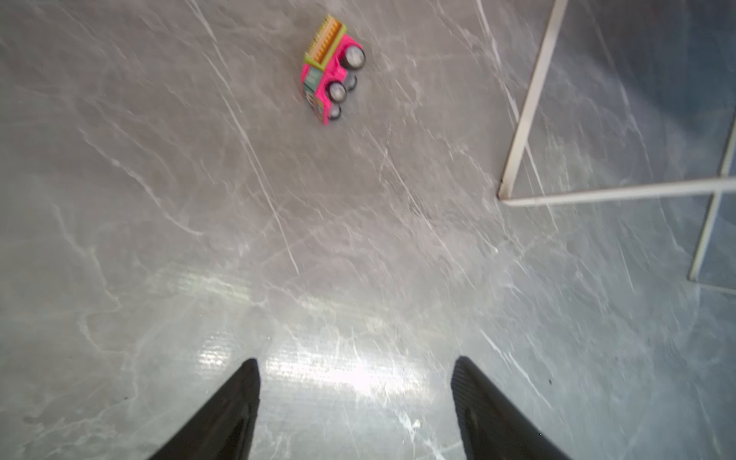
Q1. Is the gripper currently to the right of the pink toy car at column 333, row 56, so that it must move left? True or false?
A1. True.

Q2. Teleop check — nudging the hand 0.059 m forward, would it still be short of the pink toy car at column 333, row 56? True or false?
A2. True.

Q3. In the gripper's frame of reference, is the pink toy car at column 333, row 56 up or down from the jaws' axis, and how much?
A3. Up by 0.103 m.

